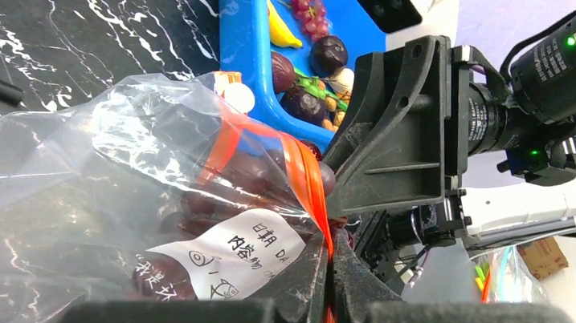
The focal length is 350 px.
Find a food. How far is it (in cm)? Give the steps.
Location: (282, 67)
Edges: (282, 55), (284, 91)
Size in the image = sqrt((284 - 282)**2 + (91 - 55)**2) = 36 px
Actual size ~ 4.5 cm
Depth = focal length * actual size / size in the image = 350 * 4.5 / 36 = 43.8 cm
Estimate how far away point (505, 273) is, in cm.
87.2
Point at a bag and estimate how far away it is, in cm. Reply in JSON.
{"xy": [107, 232], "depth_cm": 29.5}
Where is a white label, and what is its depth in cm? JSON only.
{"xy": [249, 246], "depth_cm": 15.2}
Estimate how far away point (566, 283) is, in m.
2.678
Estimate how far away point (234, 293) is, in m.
0.153
